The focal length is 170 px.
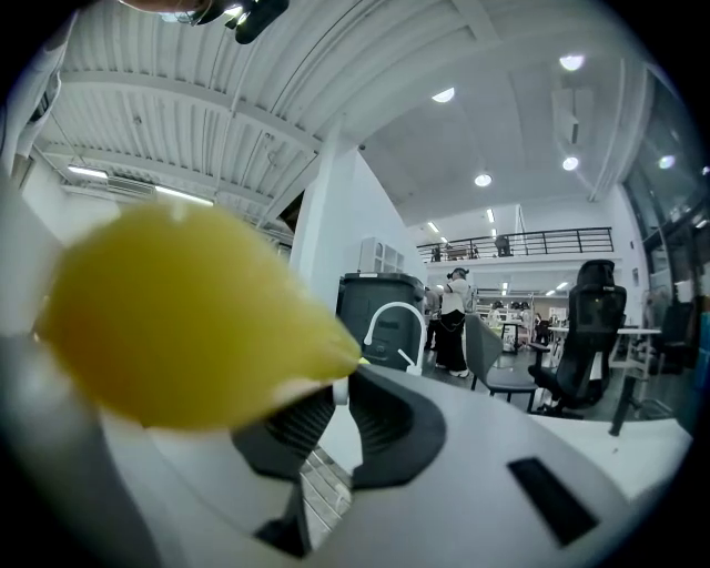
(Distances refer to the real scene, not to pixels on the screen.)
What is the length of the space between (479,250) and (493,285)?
1272 mm

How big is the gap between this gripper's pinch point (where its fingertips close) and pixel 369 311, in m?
0.993

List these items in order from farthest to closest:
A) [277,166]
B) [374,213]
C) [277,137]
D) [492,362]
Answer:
1. [374,213]
2. [277,166]
3. [277,137]
4. [492,362]

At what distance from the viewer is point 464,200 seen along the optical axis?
15.323ft

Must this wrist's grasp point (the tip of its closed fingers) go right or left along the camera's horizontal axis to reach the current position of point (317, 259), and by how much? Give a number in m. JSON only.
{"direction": "left", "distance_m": 0.181}

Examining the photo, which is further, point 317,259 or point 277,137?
point 277,137

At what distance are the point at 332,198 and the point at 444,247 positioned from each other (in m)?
5.872

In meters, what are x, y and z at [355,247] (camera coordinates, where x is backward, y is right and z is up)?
(-2.493, 0.137, 0.527)

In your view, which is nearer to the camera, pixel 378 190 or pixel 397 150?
pixel 378 190

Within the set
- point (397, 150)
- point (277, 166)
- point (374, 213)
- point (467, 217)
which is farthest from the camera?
point (467, 217)

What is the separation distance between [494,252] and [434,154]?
11.901ft

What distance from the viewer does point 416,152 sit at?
377.2 cm

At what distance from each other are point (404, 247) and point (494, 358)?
9.978ft

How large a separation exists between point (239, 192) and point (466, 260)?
21.168 feet

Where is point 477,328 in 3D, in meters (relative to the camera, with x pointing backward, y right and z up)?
(-0.832, 0.782, -0.275)

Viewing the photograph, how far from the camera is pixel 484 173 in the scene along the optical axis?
356.6 centimetres

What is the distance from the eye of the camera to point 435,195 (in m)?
4.967

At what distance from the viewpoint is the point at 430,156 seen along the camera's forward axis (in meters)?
3.769

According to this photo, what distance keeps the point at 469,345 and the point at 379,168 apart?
541.2cm

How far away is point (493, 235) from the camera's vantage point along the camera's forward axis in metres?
4.515

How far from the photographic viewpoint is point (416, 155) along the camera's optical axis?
3875mm

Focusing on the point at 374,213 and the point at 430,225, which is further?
the point at 430,225

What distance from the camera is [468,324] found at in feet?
3.215

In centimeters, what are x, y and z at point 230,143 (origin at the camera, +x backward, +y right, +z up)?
(-143.4, -141.2, 169.5)

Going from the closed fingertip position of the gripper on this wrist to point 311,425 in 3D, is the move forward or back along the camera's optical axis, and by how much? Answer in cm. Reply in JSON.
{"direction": "back", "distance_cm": 3.0}

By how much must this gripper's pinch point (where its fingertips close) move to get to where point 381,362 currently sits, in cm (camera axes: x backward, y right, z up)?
(-86.4, 22.1, -43.9)

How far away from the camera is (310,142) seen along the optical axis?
57.41 inches
